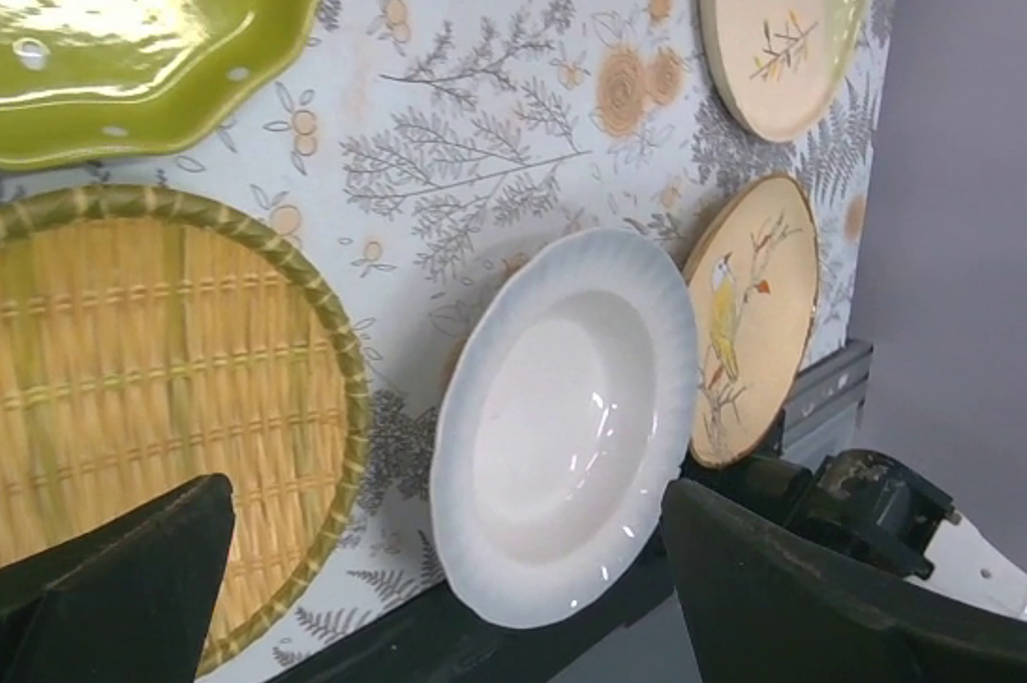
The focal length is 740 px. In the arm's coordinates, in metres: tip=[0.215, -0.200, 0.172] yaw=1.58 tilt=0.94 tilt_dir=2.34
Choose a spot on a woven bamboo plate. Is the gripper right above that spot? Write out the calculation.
Woven bamboo plate: pixel (89, 349)
Where the gripper would land: (151, 369)
Gap right in the picture ~ -0.019 m
Gap up in the picture ~ 0.010 m
Picture right, in the arm's axes = (cos(yaw), sin(yaw)) = (cos(1.58), sin(1.58)) = (-0.009, 1.000)
Picture up, in the arm's axes = (-sin(yaw), cos(yaw)) = (-1.000, -0.009)
Move = gap right * picture right + gap up * picture up = -0.019 * (-0.009, 1.000) + 0.010 * (-1.000, -0.009) = (-0.010, -0.019) m
Target = tip + move = (0.215, -0.200) + (-0.010, -0.019) = (0.205, -0.219) m
Length of the move = sqrt((-0.010)**2 + (-0.019)**2) = 0.021 m
Lined up (within 0.02 m)? 0.021 >= 0.02, so no
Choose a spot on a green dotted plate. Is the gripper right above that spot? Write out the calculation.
Green dotted plate: pixel (27, 59)
Where the gripper would land: (151, 369)
Gap right in the picture ~ -0.025 m
Gap up in the picture ~ 0.093 m
Picture right, in the arm's axes = (cos(yaw), sin(yaw)) = (cos(1.58), sin(1.58)) = (-0.009, 1.000)
Picture up, in the arm's axes = (-sin(yaw), cos(yaw)) = (-1.000, -0.009)
Move = gap right * picture right + gap up * picture up = -0.025 * (-0.009, 1.000) + 0.093 * (-1.000, -0.009) = (-0.093, -0.026) m
Target = tip + move = (0.215, -0.200) + (-0.093, -0.026) = (0.122, -0.226) m
Length of the move = sqrt((-0.093)**2 + (-0.026)**2) = 0.097 m
Lined up (within 0.02 m)? 0.097 >= 0.02, so no
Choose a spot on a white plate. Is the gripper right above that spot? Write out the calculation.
White plate: pixel (566, 421)
Where the gripper would land: (151, 369)
Gap right in the picture ~ 0.224 m
Gap up in the picture ~ -0.067 m
Picture right, in the arm's axes = (cos(yaw), sin(yaw)) = (cos(1.58), sin(1.58)) = (-0.009, 1.000)
Picture up, in the arm's axes = (-sin(yaw), cos(yaw)) = (-1.000, -0.009)
Move = gap right * picture right + gap up * picture up = 0.224 * (-0.009, 1.000) + (-0.067) * (-1.000, -0.009) = (0.065, 0.225) m
Target = tip + move = (0.215, -0.200) + (0.065, 0.225) = (0.280, 0.025) m
Length of the move = sqrt(0.065**2 + 0.225**2) = 0.234 m
Lined up (within 0.02 m)? 0.234 >= 0.02, so no
